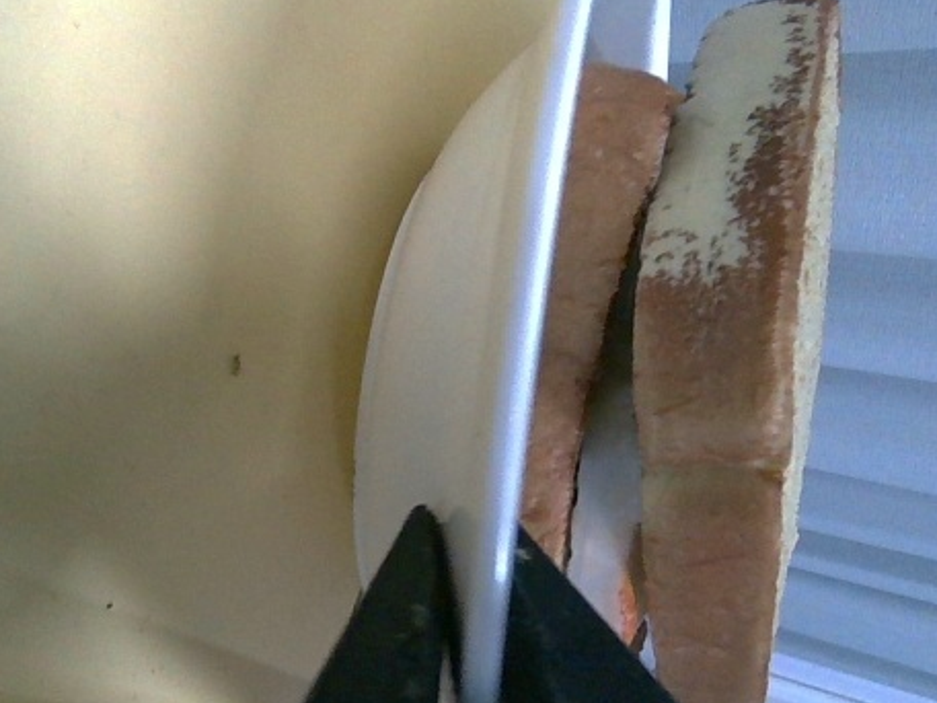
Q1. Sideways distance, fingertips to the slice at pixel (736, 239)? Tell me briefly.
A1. Roughly 0.035 metres right for the slice at pixel (736, 239).

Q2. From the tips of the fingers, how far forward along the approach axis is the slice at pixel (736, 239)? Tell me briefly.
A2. About 0.018 metres along the axis.

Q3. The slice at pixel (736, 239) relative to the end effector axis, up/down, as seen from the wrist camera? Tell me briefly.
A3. Offset is 0.032 metres up.

